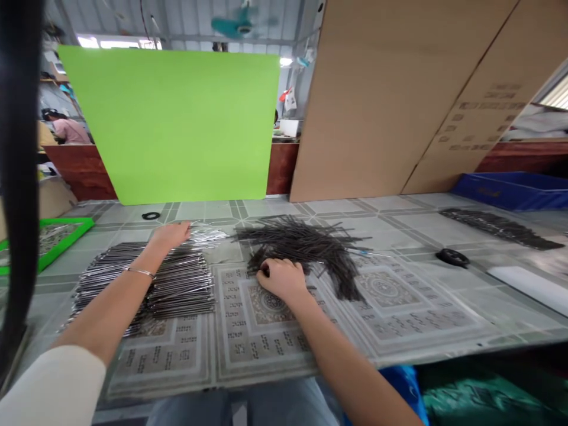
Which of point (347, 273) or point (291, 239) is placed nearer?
point (347, 273)

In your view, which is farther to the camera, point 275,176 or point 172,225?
point 275,176

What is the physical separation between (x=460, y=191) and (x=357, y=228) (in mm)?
891

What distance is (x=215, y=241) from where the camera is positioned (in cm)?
51.4

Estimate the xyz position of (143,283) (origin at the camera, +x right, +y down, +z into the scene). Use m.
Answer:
(-0.224, 0.153, 0.255)

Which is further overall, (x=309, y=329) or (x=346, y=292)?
(x=346, y=292)

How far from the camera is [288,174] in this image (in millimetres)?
853

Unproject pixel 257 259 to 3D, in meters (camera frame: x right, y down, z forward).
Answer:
(-0.069, 0.158, 0.475)

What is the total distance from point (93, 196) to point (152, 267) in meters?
0.676

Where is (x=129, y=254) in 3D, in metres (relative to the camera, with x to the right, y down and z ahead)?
(-0.374, 0.137, 0.379)

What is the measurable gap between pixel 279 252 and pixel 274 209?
0.307m

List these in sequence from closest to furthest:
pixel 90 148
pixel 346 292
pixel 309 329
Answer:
pixel 309 329, pixel 346 292, pixel 90 148

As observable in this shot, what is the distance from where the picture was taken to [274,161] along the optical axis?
2.536ft

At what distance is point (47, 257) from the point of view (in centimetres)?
32.0

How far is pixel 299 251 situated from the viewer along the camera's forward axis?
0.495 metres

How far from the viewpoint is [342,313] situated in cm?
39.0

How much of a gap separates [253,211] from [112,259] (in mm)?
495

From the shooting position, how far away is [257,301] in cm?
37.2

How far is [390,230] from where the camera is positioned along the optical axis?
0.745 m

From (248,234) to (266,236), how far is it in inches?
2.10

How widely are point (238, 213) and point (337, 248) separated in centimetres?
36.7

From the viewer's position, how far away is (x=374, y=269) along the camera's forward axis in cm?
53.1

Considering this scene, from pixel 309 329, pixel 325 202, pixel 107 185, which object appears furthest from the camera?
pixel 325 202
